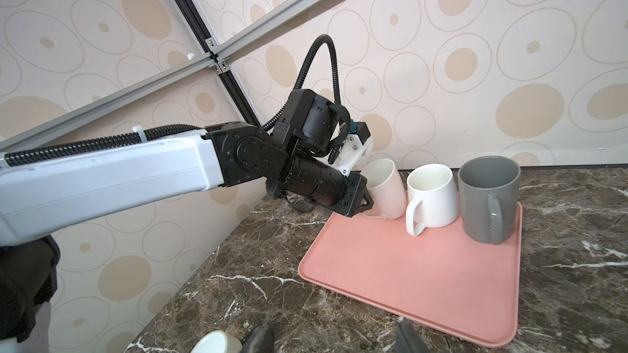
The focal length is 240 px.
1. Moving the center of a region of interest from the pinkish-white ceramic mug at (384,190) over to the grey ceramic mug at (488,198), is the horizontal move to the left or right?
Right.
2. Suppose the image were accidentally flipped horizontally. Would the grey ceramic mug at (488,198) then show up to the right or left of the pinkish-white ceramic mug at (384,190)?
Left.
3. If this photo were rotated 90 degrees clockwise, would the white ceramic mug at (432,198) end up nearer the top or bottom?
Bottom.
